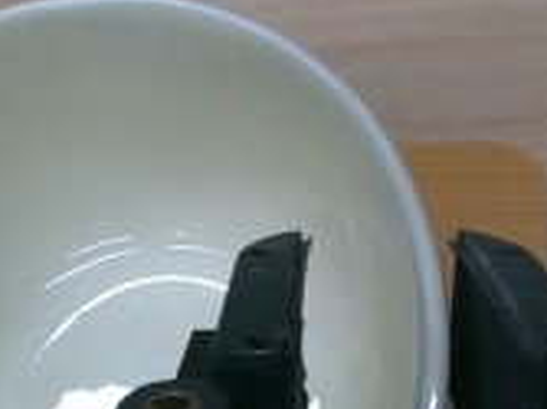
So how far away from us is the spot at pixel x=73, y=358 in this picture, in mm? 155
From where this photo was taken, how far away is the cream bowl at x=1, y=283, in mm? 148
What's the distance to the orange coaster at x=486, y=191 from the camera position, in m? 0.162
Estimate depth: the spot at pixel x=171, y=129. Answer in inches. 5.0
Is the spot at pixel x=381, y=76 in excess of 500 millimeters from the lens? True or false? false
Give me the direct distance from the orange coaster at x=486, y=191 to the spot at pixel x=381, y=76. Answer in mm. 45
